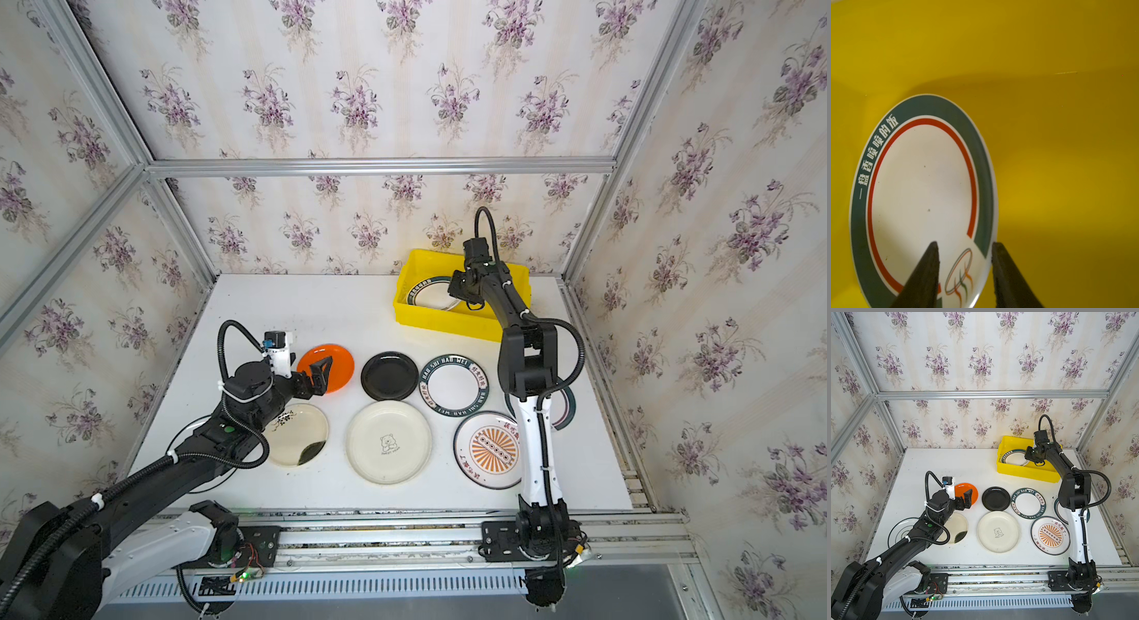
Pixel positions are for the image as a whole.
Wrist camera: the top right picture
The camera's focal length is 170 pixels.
Q1. In order to align with the green-rimmed plate at column 924, row 187, should the arm translate left or right? Answer in a sentence.
A1. Horizontally, the green-rimmed plate at column 924, row 187 is offset from the gripper to the left.

Q2. would 2 inches of forward travel leave the gripper short of the green-rimmed plate at column 924, row 187
A2. yes

